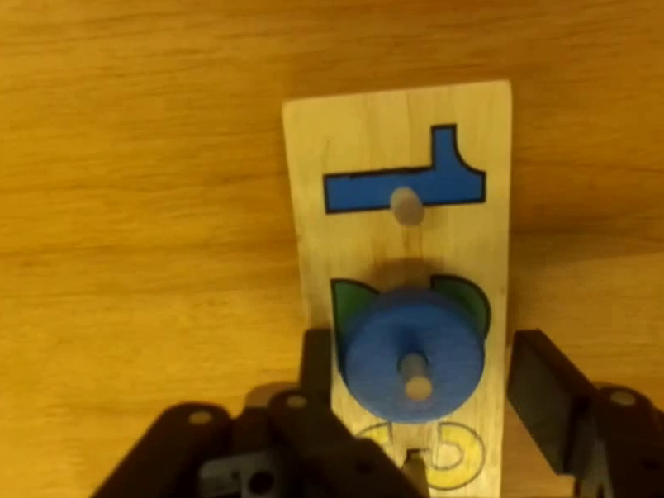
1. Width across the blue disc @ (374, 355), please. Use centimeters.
The span of the blue disc @ (374, 355) from edge to edge is 3.6cm.
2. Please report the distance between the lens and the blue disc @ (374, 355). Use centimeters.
Measured from the camera, the blue disc @ (374, 355) is 15.4cm away.
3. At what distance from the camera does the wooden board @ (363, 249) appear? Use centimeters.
The estimated depth of the wooden board @ (363, 249) from the camera is 15.6cm.
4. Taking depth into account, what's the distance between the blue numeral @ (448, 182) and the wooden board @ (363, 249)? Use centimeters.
Taking depth into account, the blue numeral @ (448, 182) and the wooden board @ (363, 249) are 2.7cm apart.
